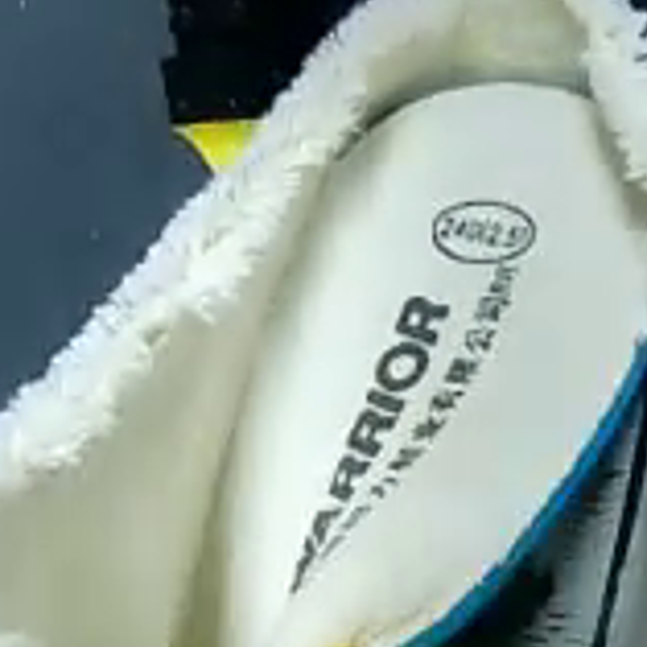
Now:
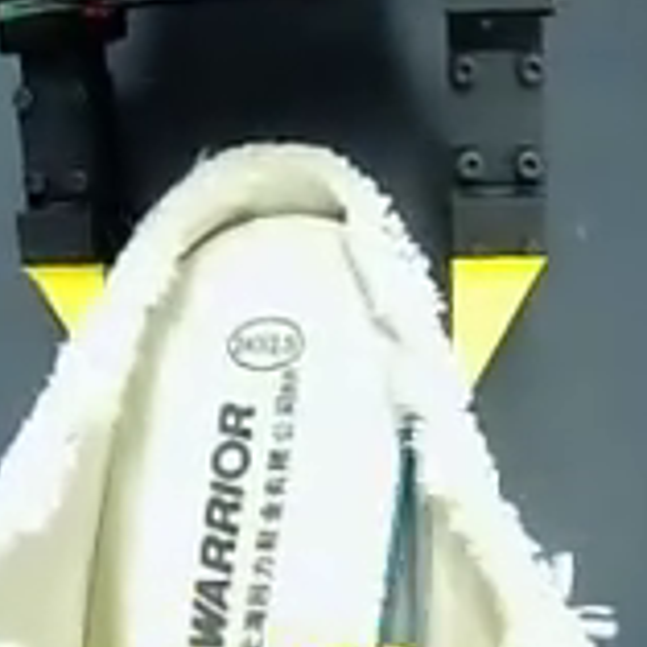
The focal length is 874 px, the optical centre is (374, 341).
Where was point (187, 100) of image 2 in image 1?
out of view
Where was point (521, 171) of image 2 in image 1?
out of view
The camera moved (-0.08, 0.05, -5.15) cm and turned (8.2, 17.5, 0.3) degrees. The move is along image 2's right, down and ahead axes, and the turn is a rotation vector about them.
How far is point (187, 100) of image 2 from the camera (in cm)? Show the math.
Same point in image 1: out of view, so can't triangulate
Depth ≈ 23.9 cm
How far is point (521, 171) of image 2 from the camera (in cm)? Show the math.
Same point in image 1: out of view, so can't triangulate
Depth ≈ 17.5 cm
